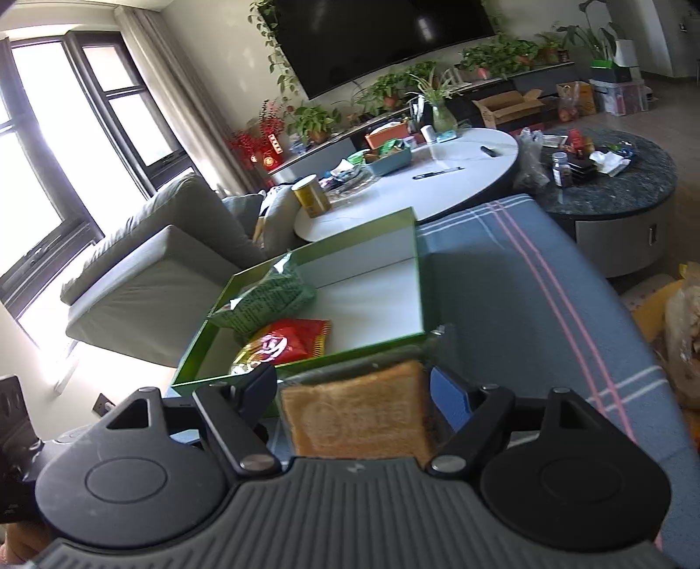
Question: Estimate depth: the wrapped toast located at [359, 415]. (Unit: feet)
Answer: 0.7 feet.

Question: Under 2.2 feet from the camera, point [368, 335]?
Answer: yes

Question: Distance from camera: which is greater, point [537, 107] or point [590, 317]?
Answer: Point [537, 107], I'd say.

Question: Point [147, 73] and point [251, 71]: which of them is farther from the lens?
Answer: Point [251, 71] is farther.

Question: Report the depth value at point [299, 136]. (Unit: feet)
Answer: Around 7.4 feet.

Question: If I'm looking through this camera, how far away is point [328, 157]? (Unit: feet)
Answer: Estimated at 7.5 feet.

